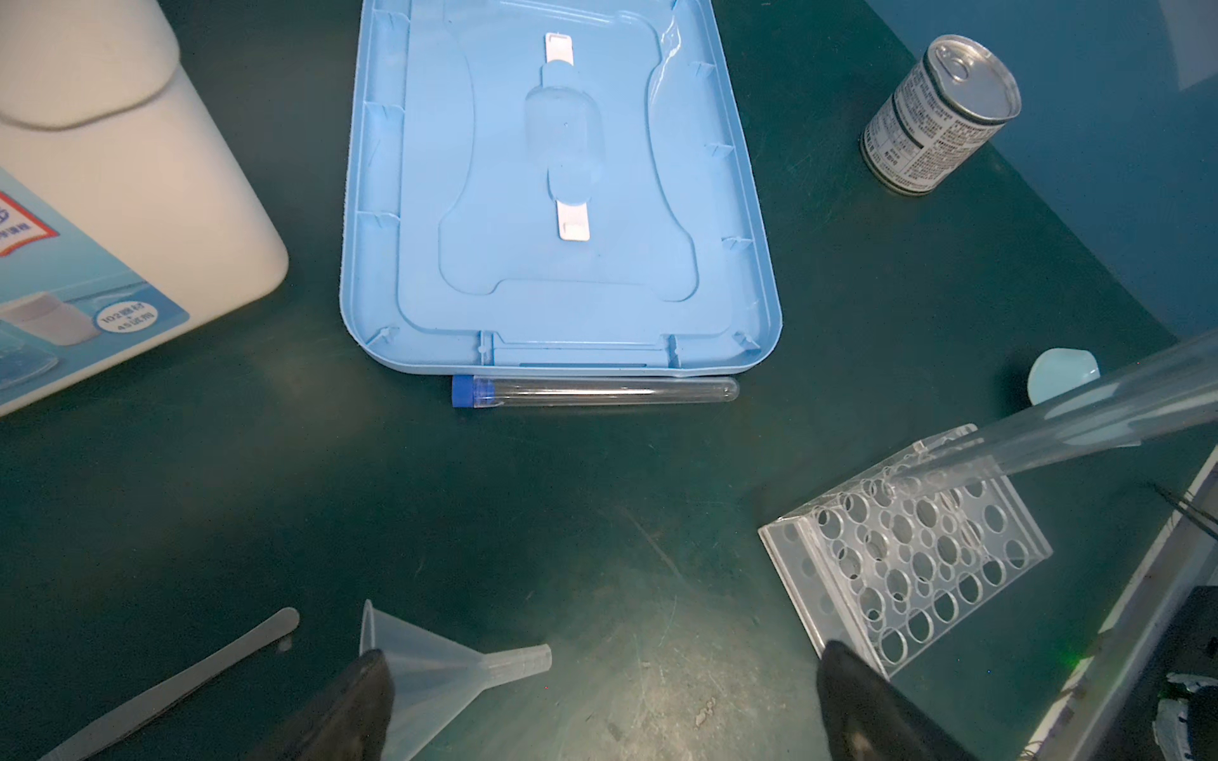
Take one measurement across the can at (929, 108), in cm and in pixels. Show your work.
Real size ≈ 6.9 cm
Opposite edges: (904, 80), (970, 154)
Apparent size = √((970 - 904)² + (154 - 80)²) = 99 px
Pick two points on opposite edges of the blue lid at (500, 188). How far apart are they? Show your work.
Real size ≈ 25.1 cm
Opposite edges: (347, 188), (754, 188)
Apparent size = 754 - 347 = 407 px
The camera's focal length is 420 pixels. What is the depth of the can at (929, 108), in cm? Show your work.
Depth = focal length × real size / apparent size = 420 × 6.9 / 99 = 29.3 cm
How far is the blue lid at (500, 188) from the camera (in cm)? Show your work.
Depth = focal length × real size / apparent size = 420 × 25.1 / 407 = 25.9 cm
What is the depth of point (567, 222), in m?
0.261
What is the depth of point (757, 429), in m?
0.253
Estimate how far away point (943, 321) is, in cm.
31.0
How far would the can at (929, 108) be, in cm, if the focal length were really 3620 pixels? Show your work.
Depth = focal length × real size / apparent size = 3620 × 6.9 / 99 = 252.3 cm
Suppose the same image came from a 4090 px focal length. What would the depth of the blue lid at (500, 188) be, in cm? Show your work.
Depth = focal length × real size / apparent size = 4090 × 25.1 / 407 = 252.2 cm
